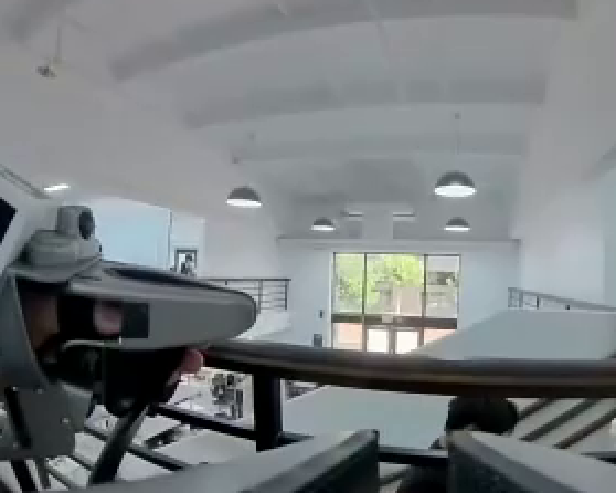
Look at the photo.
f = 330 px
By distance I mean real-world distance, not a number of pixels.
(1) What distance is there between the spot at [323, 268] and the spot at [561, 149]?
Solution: approx. 431 centimetres
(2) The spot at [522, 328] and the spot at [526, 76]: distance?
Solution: approx. 317 centimetres
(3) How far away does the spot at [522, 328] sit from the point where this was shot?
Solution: approx. 172 centimetres
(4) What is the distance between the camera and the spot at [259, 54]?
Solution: approx. 372 centimetres
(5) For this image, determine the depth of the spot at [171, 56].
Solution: approx. 380 centimetres
